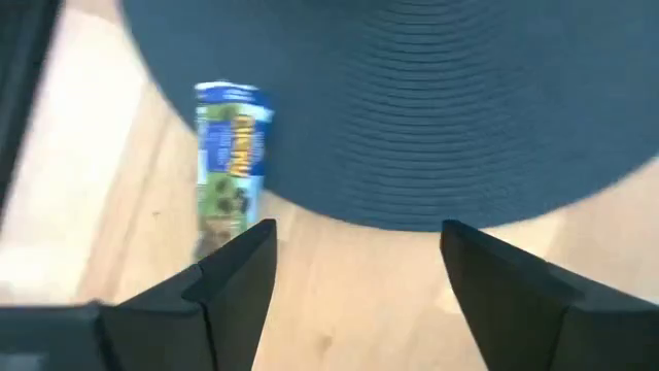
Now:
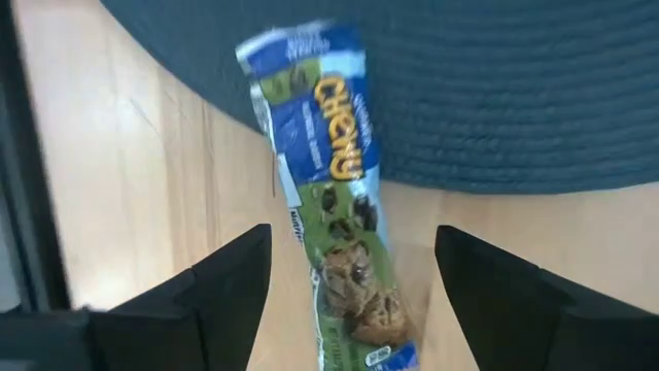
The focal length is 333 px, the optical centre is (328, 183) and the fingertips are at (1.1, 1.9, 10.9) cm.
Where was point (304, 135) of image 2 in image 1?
[219, 143]
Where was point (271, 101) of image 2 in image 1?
[208, 118]
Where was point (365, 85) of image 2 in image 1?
[267, 128]
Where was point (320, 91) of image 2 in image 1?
[236, 122]
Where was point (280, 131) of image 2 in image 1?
[208, 135]
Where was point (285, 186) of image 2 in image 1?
[199, 169]
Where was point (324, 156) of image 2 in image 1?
[226, 158]
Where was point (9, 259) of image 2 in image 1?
out of view
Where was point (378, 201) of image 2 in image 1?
[254, 197]
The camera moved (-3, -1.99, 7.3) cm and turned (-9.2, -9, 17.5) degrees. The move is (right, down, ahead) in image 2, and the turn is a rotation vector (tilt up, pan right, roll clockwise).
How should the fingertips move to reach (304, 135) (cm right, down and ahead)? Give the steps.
Same point in image 1: (219, 143)
Lens distortion: small
Corrected for the turn = (219, 143) rotated by (9.2, 9, -17.5) degrees = (257, 118)
Disparity in x = 257 − 304 = -47 px
Pixels from centre = 257 − 328 = -71 px
Depth = (focal length × move right − pixels from centre × move ahead) ÷ disparity = (333 × (-3) − (-71) × 7.3) ÷ (-47) = (-999 − (-518.3)) ÷ (-47) = -480.7 ÷ (-47) = 10.2 cm
Right of the camera = (x − centre x) × depth ÷ focal length = (304 − 328) × 10.2 ÷ 333 = -0.7 cm
Down from the camera = (y − centre y) × depth ÷ focal length = (135 − 183) × 10.2 ÷ 333 = -1.5 cm
From the fingertips = (right, down, depth) − fingertips = (-0.7, -1.5, 10.2) − (1.1, 1.9, 10.9) = (-1.8, -3.4, -0.7) cm
If I closed now, would that point be between the fingertips? no
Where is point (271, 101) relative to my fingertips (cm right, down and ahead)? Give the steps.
Same point in image 1: (208, 118)
Lens distortion: small
Corrected for the turn = (208, 118) rotated by (9.2, 9, -17.5) degrees = (239, 97)
Disparity in x = 239 − 271 = -32 px
Pixels from centre = 239 − 328 = -89 px
Depth = (focal length × move right − pixels from centre × move ahead) ÷ disparity = (333 × (-3) − (-89) × 7.3) ÷ (-32) = (-999 − (-649.7)) ÷ (-32) = -349.3 ÷ (-32) = 10.9 cm
Right of the camera = (x − centre x) × depth ÷ focal length = (271 − 328) × 10.9 ÷ 333 = -1.9 cm
Down from the camera = (y − centre y) × depth ÷ focal length = (101 − 183) × 10.9 ÷ 333 = -2.7 cm
From the fingertips = (right, down, depth) − fingertips = (-1.9, -2.7, 10.9) − (1.1, 1.9, 10.9) = (-3.0, -4.6, 0.0) cm
If I closed now, would that point be between the fingertips? no
